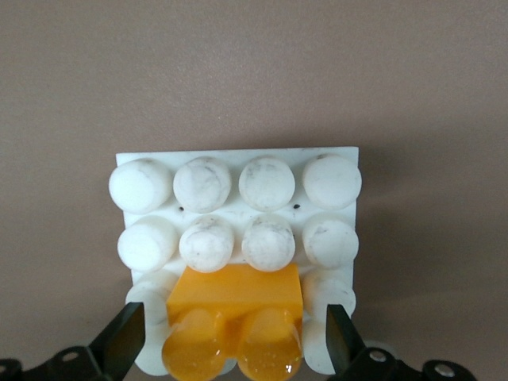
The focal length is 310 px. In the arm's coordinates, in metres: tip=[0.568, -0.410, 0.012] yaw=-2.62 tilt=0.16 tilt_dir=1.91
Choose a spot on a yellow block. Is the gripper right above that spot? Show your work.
Yellow block: at (235, 322)
Spot straight below the gripper: (237, 310)
Gap right in the image ≈ 0.002 m
Gap up in the image ≈ 0.011 m, ignoring height (the point only appears below the landing spot because of the viewpoint)
Image right, in the arm's axes = (cos(yaw), sin(yaw)) = (cos(-2.62), sin(-2.62)) = (-0.867, -0.498)
Image up, in the arm's axes = (-sin(yaw), cos(yaw)) = (0.498, -0.867)
Move = gap right × image right + gap up × image up = 0.002 × (-0.867, -0.498) + 0.011 × (0.498, -0.867) = (0.004, -0.011) m
Goal = tip + move = (0.568, -0.410) + (0.004, -0.011) = (0.572, -0.421) m
Length of the move = √(0.004² + (-0.011)²) = 0.012 m
Lined up (within 0.02 m)? 0.012 < 0.02, so yes
